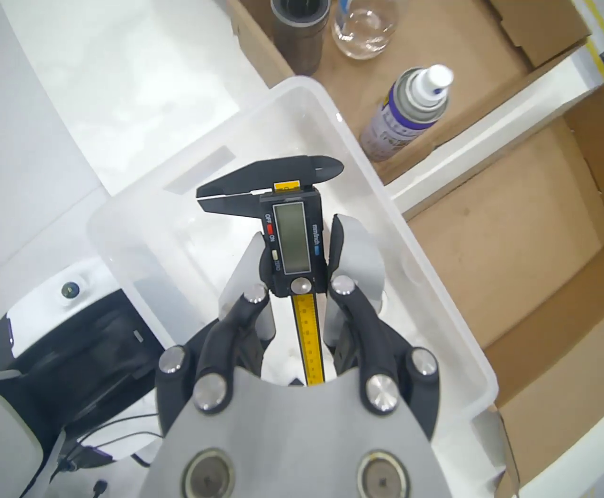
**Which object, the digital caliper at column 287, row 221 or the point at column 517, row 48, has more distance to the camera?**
point at column 517, row 48

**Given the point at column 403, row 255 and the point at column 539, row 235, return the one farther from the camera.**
point at column 539, row 235

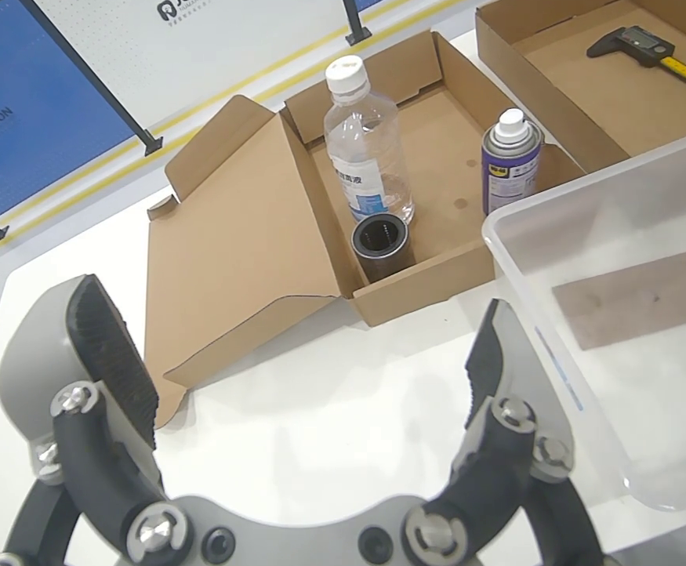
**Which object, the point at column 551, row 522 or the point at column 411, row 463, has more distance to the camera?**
point at column 411, row 463

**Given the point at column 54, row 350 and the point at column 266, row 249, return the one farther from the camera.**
point at column 266, row 249

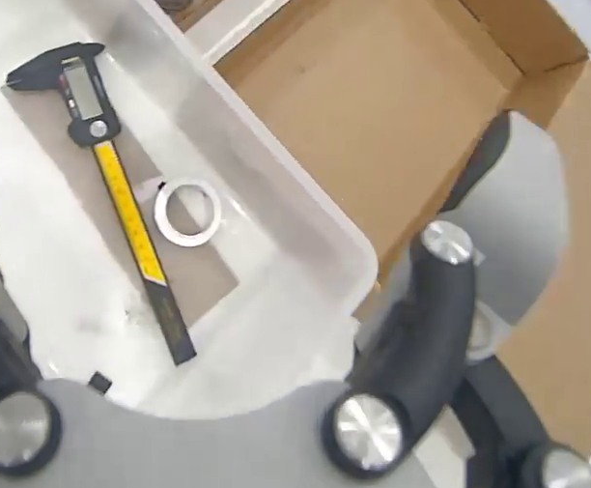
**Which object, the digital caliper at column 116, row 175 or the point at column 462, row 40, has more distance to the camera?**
point at column 462, row 40

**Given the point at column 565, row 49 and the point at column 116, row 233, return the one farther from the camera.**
point at column 565, row 49

